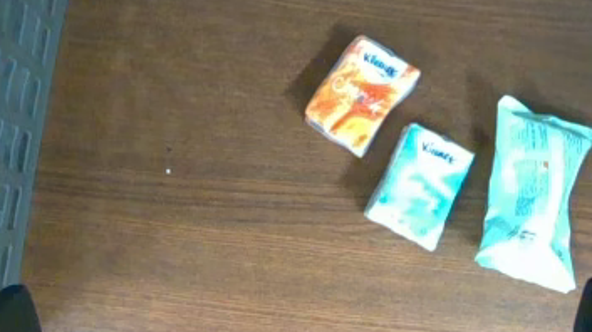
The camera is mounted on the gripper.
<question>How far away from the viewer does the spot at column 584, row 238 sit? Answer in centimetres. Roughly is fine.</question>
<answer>Approximately 40 cm</answer>
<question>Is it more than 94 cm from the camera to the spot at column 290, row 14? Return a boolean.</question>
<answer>False</answer>
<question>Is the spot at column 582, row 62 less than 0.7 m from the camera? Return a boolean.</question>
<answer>True</answer>
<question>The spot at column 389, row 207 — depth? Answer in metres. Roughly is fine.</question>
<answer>Approximately 0.38 m</answer>
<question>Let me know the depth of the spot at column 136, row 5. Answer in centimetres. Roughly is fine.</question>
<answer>Approximately 42 cm</answer>
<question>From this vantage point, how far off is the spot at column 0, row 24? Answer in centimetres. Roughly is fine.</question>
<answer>Approximately 31 cm</answer>
